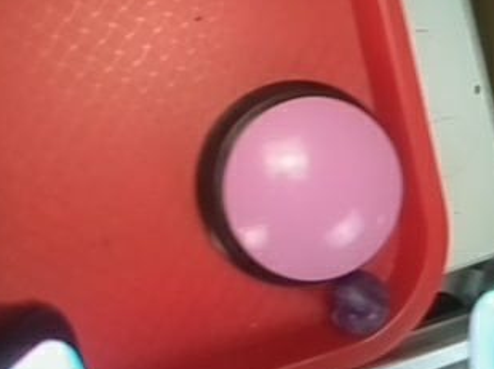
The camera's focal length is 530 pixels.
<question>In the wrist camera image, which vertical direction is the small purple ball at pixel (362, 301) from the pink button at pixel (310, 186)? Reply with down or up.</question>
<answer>down</answer>
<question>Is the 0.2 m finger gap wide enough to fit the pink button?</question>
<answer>Yes.</answer>
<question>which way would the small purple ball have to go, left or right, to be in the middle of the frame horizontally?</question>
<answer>left</answer>
